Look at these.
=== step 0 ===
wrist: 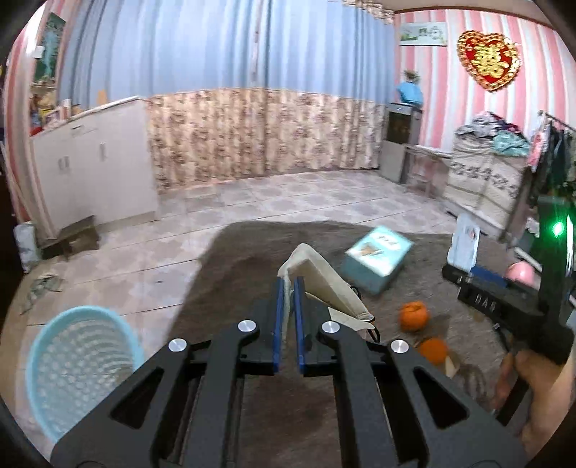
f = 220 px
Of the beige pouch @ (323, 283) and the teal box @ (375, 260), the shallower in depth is the beige pouch.
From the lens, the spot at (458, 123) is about one hundred seventy-seven centimetres away.
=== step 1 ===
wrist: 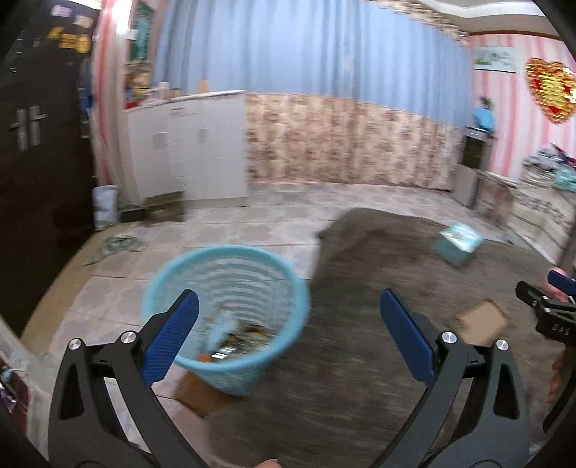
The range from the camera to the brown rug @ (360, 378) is twenty centimetres.
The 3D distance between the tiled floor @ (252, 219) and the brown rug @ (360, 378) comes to one hundred forty-seven centimetres.
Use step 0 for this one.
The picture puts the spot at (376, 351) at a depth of seven centimetres.
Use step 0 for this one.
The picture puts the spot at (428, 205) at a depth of one hundred ninety-nine centimetres.
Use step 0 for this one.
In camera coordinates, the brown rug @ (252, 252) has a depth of thirty-seven centimetres.
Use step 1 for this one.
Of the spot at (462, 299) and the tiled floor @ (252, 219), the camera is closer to the spot at (462, 299).
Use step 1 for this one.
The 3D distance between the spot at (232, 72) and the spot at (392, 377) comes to two hundred twenty-six centimetres.
